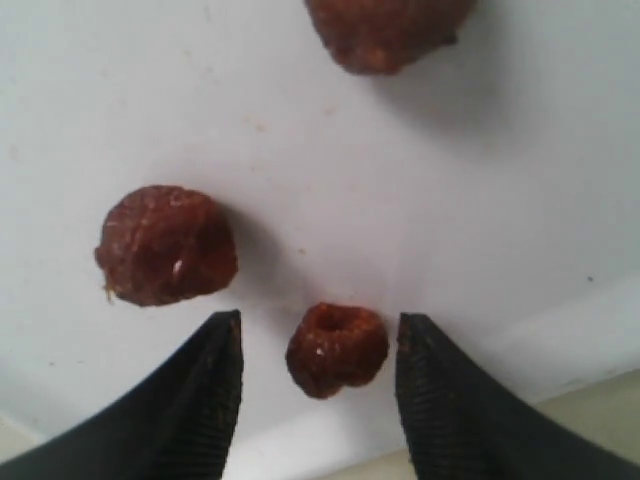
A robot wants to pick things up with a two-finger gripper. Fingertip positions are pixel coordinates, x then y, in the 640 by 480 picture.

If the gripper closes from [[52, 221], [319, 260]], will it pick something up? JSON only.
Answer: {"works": true}

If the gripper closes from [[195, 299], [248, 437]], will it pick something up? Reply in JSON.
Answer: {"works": false, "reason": "misses"}

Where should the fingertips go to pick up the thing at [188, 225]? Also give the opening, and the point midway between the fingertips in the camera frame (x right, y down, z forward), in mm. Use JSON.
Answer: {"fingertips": [[74, 165], [283, 281]], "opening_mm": 53, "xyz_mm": [-30, 2, 112]}

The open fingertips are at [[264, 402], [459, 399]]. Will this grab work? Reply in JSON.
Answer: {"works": false, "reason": "misses"}

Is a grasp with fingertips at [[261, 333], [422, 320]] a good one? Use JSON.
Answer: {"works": true}

